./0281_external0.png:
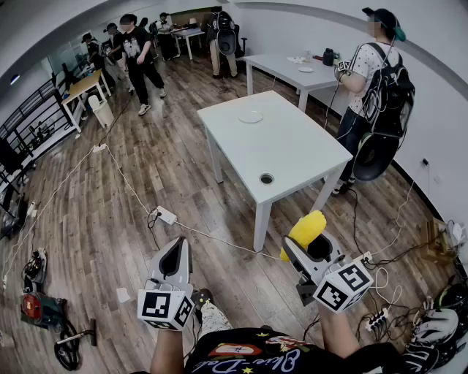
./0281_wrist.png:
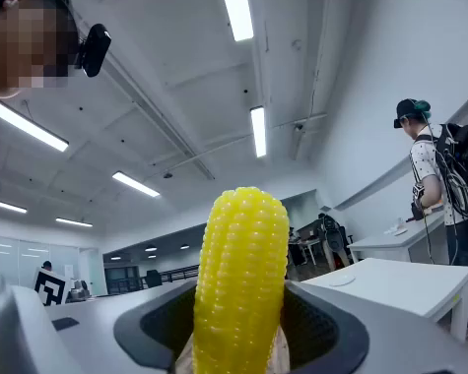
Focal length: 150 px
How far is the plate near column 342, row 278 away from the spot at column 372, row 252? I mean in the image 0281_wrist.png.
2.69 m
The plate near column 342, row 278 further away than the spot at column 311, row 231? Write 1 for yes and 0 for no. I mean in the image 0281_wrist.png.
0
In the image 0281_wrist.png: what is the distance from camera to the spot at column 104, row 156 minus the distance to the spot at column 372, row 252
0.63 m
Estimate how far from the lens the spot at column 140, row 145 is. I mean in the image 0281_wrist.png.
2.91 m
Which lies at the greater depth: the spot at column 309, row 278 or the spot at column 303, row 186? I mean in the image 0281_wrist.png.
the spot at column 303, row 186
